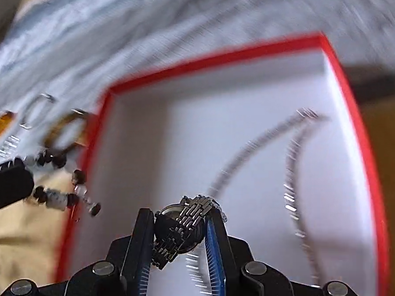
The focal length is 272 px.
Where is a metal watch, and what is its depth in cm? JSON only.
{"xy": [184, 225], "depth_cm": 11.2}
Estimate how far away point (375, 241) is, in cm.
10.5
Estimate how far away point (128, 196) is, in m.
0.220
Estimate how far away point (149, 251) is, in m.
0.094
